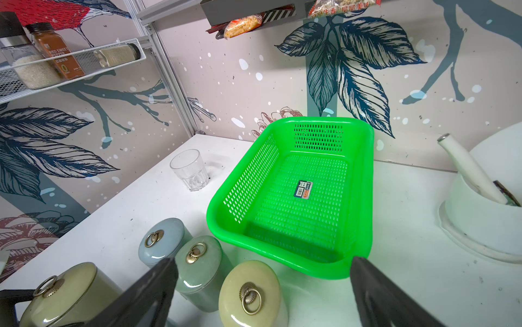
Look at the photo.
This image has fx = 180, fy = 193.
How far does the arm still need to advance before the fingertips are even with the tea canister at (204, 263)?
Around 11.1 cm to go.
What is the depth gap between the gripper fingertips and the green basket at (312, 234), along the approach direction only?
That'd be 19.9 cm.
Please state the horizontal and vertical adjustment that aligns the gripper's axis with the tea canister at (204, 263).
The in-plane displacement from the gripper axis to the tea canister at (204, 263) amounts to 8.5 cm to the left and 15.2 cm down.
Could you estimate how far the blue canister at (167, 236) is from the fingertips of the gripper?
Distance is 27.8 cm.
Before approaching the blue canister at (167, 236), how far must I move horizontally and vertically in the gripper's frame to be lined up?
Move 16.3 cm to the left and 15.7 cm down.
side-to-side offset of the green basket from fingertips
Should be 9.7 cm to the right.
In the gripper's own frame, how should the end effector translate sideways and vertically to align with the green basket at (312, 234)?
In the gripper's own frame, pointing the fingers straight at the green basket at (312, 234) calls for a shift of 9.7 cm to the right and 18.9 cm down.
